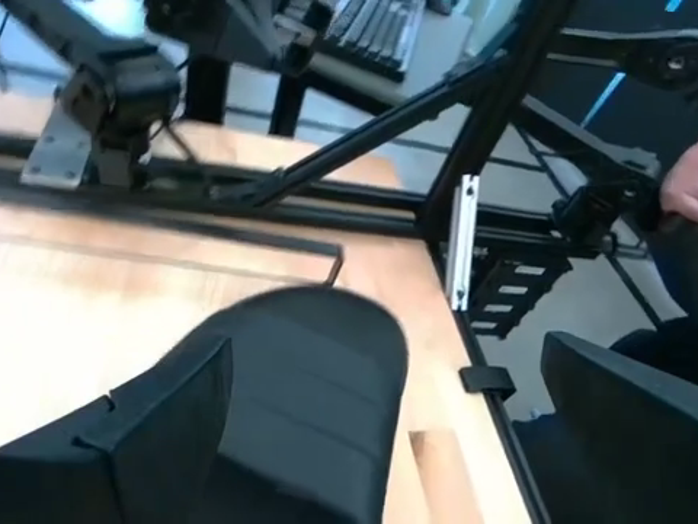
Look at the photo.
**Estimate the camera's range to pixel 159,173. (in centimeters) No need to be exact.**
It's roughly 52cm from the lens.

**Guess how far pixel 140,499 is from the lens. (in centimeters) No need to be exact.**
It's about 7cm away.

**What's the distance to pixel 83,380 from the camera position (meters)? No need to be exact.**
Roughly 0.36m.

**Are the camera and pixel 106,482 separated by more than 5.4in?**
No.

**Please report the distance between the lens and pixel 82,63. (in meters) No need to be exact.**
Estimated at 0.41m.

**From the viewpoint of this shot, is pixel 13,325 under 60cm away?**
Yes.

